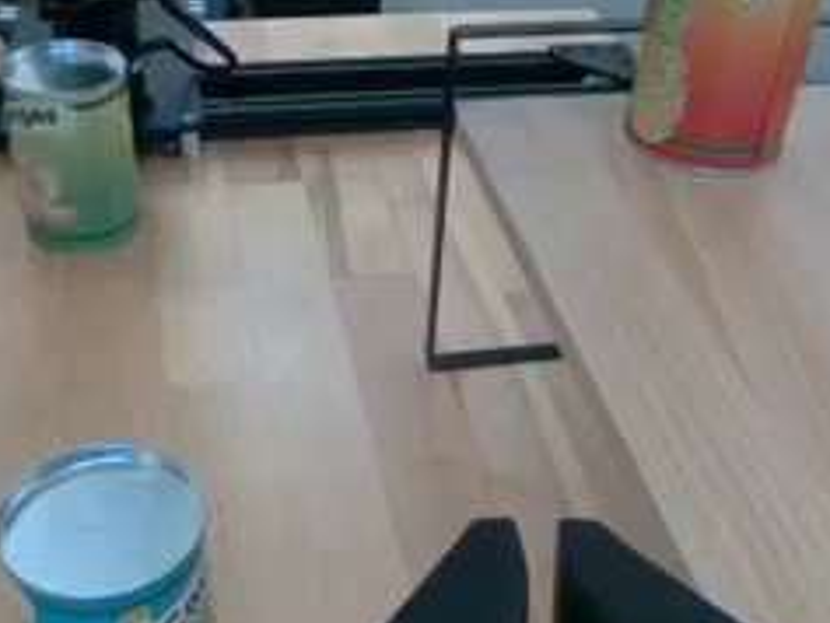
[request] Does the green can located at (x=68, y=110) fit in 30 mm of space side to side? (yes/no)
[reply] no
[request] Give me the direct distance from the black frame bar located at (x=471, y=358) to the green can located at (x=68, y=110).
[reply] It comes to 249 mm.
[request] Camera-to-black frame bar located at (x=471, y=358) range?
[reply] About 595 mm from the camera.
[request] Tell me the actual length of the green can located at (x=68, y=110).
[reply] Estimated 116 mm.
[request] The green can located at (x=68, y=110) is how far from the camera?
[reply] Estimated at 595 mm.
